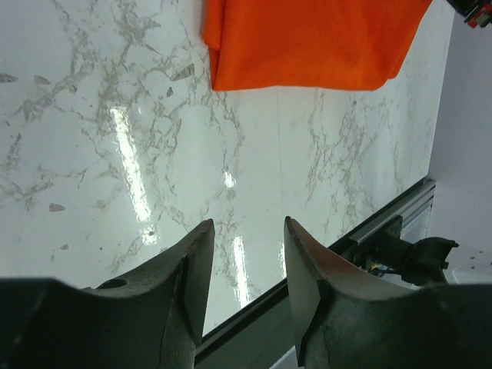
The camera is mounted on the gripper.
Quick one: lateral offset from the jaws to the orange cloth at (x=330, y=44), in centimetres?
right: 9.0 centimetres
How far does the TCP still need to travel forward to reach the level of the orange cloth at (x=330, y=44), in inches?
~9.7 inches
